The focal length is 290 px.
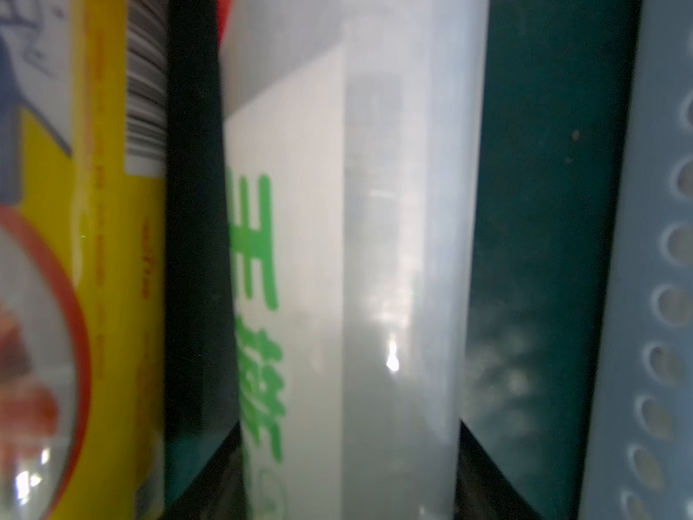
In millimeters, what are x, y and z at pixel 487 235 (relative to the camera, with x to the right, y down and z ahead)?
(44, -7, 91)

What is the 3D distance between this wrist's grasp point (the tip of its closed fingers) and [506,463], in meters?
0.06

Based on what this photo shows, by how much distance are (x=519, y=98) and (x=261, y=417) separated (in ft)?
0.34

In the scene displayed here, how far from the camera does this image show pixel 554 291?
9.5cm

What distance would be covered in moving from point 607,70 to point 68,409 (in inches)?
6.11

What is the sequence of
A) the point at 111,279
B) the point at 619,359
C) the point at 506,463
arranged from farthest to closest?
the point at 506,463 > the point at 619,359 > the point at 111,279

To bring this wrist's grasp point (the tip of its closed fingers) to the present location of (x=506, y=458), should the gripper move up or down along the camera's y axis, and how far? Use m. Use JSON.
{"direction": "down", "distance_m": 0.019}

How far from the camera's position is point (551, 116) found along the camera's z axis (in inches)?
3.34

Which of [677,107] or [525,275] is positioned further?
[525,275]

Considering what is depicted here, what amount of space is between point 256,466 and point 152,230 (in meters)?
0.06

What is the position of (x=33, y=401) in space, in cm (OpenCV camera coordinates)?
(-5.8, 2.5, 5.6)

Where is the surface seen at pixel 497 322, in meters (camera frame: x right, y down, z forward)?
(0.050, 0.019, 0.096)

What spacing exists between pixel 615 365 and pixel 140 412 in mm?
132

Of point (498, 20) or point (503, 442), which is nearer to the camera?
point (498, 20)

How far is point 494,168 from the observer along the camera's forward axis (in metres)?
0.09

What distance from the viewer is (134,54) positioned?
0.197 feet

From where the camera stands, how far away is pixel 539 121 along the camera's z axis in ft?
0.28

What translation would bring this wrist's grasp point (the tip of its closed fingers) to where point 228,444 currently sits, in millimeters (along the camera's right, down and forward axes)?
(-31, -5, -21)

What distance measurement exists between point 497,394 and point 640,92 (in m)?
0.09

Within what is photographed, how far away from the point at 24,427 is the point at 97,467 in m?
0.02

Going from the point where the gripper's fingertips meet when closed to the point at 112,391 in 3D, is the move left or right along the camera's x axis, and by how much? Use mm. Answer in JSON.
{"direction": "left", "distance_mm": 53}

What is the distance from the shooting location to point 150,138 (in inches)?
2.66

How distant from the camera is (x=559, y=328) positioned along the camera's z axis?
0.319ft

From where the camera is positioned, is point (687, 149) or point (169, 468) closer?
point (687, 149)

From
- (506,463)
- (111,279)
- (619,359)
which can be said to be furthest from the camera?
(506,463)

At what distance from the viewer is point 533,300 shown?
95mm

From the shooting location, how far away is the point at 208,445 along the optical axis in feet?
0.34
